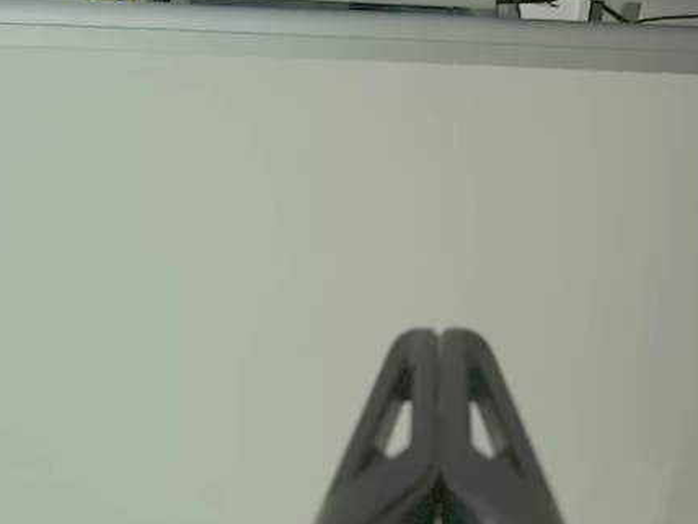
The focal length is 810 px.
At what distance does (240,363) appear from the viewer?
0.908 m

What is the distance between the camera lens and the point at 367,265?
805 mm

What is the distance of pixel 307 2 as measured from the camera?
2.313 feet

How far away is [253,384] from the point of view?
92.1 centimetres

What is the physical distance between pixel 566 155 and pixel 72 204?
19.16 inches

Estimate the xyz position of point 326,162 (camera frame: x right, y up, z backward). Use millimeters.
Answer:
(-19, 92, -756)

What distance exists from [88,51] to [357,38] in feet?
0.804

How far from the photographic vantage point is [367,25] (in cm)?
68.5

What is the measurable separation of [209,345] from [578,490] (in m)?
0.454

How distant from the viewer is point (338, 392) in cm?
89.9

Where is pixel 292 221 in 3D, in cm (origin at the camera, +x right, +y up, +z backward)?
(-5.3, 4.0, -79.6)

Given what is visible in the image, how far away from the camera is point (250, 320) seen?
2.861 feet

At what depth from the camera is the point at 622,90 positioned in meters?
0.664

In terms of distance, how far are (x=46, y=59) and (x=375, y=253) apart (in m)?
0.343

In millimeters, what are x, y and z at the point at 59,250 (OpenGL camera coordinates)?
(-287, 11, -845)

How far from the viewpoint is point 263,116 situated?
74.6 centimetres

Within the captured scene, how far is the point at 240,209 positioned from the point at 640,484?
548mm
